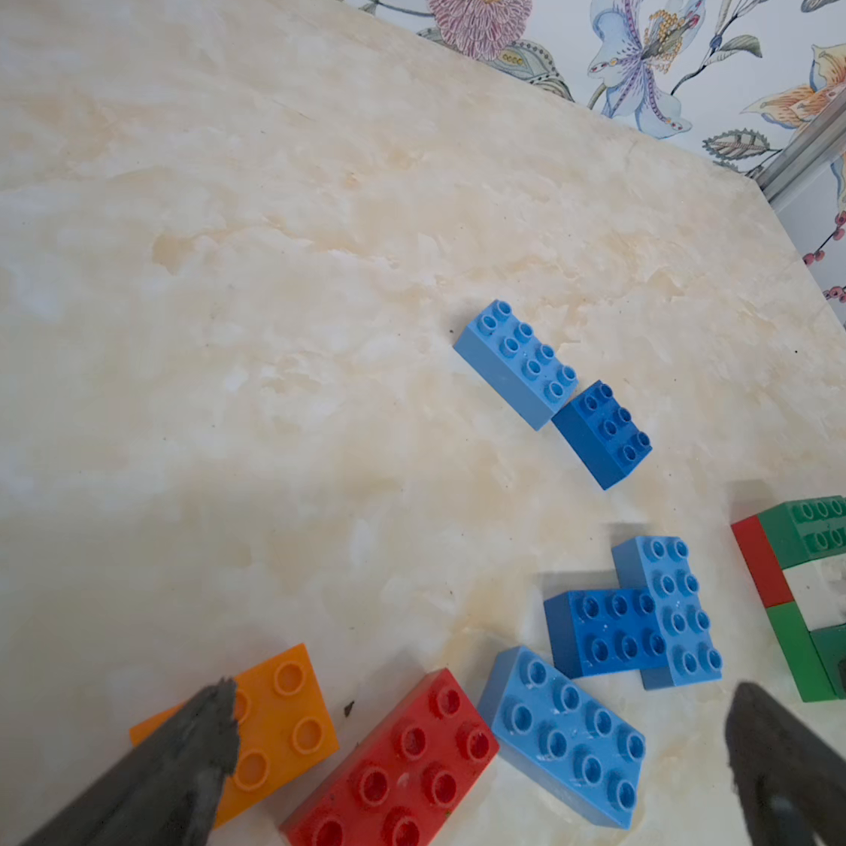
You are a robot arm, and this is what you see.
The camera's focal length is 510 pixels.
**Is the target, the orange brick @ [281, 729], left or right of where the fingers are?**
Left

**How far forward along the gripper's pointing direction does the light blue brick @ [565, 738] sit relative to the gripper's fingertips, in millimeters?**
51mm

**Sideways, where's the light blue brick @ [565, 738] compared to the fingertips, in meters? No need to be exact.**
Right: 0.03m

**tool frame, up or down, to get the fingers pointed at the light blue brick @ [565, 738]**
Down

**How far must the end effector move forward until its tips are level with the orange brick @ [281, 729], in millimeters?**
31mm

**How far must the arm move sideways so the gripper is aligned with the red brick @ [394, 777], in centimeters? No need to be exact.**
Left: 3cm

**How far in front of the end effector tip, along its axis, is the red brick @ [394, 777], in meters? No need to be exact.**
0.03m

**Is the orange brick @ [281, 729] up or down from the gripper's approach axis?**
Down

